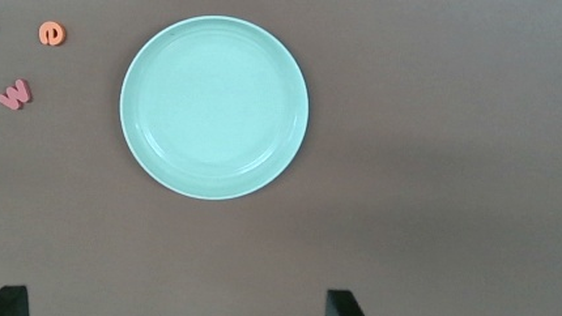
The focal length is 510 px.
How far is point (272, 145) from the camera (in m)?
0.560
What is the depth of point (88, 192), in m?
0.585
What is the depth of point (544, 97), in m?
0.548
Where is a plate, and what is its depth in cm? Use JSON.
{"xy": [213, 105], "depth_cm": 55.5}
